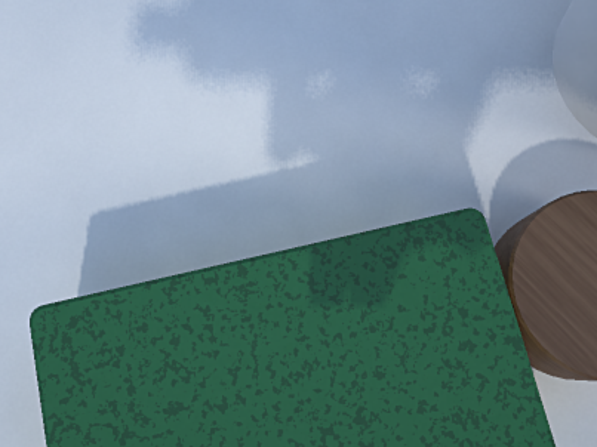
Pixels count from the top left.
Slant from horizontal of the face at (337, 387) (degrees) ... 0
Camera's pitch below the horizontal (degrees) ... 79
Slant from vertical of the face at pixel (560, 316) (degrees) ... 90
